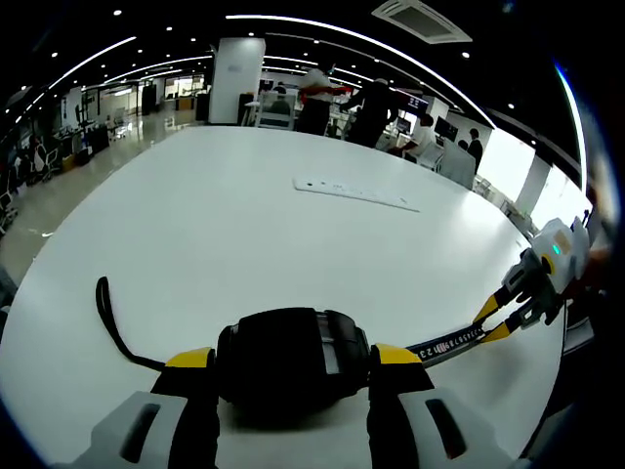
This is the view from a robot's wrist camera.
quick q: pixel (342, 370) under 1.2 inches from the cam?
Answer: No
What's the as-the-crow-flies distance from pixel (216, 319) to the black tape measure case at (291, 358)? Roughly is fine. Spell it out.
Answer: Five inches
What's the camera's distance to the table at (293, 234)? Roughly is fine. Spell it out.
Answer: Ten inches
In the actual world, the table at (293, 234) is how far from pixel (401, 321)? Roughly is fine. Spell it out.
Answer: Seven inches
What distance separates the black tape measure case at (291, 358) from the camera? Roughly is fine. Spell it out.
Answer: Three inches
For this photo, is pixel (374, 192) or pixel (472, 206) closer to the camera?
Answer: Pixel (374, 192)
